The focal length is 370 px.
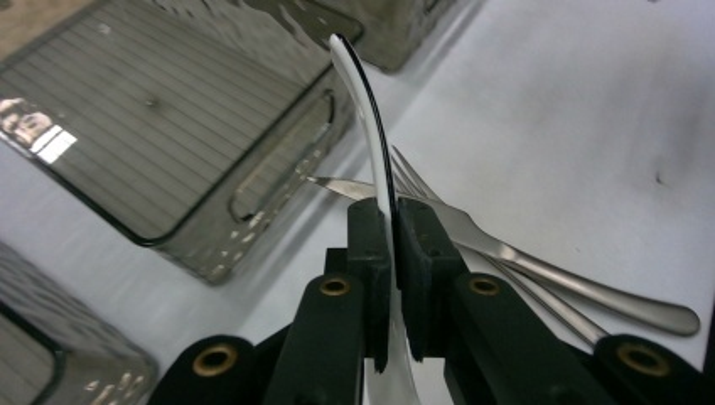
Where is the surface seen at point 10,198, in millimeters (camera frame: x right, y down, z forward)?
(-219, -3, 230)

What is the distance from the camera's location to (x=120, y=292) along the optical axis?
0.21 m

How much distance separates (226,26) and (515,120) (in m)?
0.22

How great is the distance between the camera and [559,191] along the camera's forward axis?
0.24m

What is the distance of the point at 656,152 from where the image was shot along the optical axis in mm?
256

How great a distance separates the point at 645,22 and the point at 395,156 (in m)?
0.26

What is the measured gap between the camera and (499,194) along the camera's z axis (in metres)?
0.24

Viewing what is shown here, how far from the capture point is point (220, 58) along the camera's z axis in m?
0.28

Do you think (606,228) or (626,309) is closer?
(626,309)

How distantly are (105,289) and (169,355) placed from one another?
0.06 metres

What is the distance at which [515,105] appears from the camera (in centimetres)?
27.2

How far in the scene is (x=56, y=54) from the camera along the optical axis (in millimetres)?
282

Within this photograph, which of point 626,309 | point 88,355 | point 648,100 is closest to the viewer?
point 88,355

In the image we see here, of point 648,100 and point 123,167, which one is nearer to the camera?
point 123,167

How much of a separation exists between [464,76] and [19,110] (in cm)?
32.5

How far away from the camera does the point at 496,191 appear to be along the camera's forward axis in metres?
0.24

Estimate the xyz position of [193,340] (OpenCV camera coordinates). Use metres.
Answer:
(-0.089, 0.074, 0.197)

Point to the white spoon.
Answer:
(363,102)
